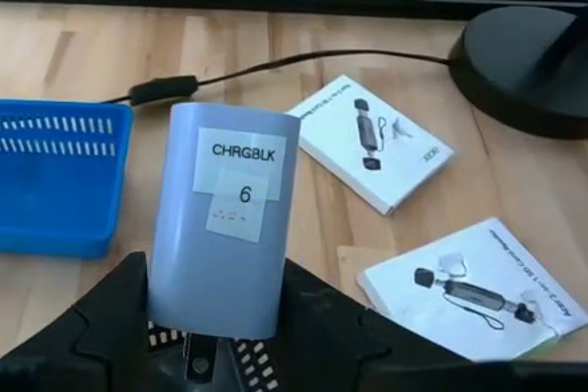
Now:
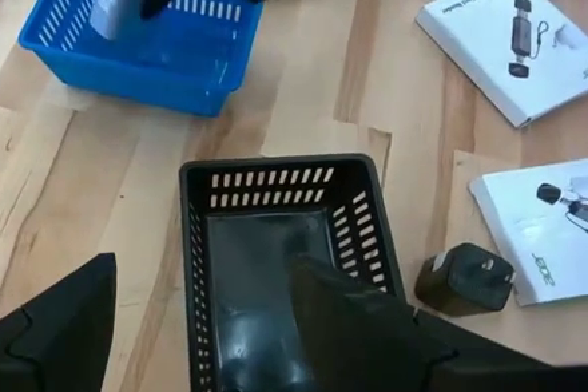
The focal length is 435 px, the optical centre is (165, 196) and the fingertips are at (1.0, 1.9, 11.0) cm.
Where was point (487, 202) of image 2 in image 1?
[374, 295]
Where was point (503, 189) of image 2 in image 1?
[384, 281]
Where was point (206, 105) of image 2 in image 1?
[94, 249]
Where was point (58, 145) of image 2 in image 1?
out of view
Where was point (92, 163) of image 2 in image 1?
out of view
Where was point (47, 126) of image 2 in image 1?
out of view
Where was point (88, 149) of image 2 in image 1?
out of view
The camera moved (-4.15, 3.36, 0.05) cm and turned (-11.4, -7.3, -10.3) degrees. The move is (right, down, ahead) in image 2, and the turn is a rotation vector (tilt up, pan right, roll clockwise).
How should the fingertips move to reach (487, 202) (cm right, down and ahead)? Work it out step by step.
Match in image 1: (374, 295)
Lens distortion: small
Without the rotation = (374, 295) rotated by (11.4, 7.3, 10.3) degrees = (423, 253)
Disparity in x = 423 − 487 = -64 px
Pixels from centre = 423 − 165 = 258 px
Depth = (focal length × move right − pixels from centre × move ahead) ÷ disparity = (435 × (-4.15) − 258 × 0.05) ÷ (-64) = (-1805.25 − 12.9) ÷ (-64) = -1818.15 ÷ (-64) = 28.4 cm
Right of the camera ≈ 21.3 cm
Down from the camera ≈ 0.4 cm
Offset = (right, down, depth) − fingertips = (21.3, 0.4, 28.4) − (1.0, 1.9, 11.0) = (20.3, -1.5, 17.4) cm
Between the fingers? no
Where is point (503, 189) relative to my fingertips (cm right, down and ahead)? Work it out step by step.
Match in image 1: (384, 281)
Lens distortion: small
Without the rotation = (384, 281) rotated by (11.4, 7.3, 10.3) degrees = (438, 241)
Disparity in x = 438 − 503 = -65 px
Pixels from centre = 438 − 165 = 273 px
Depth = (focal length × move right − pixels from centre × move ahead) ÷ disparity = (435 × (-4.15) − 273 × 0.05) ÷ (-65) = (-1805.25 − 13.65) ÷ (-65) = -1818.9 ÷ (-65) = 28.0 cm
Right of the camera ≈ 22.1 cm
Down from the camera ≈ -0.5 cm
Offset = (right, down, depth) − fingertips = (22.1, -0.5, 28.0) − (1.0, 1.9, 11.0) = (21.1, -2.4, 17.0) cm
Between the fingers? no
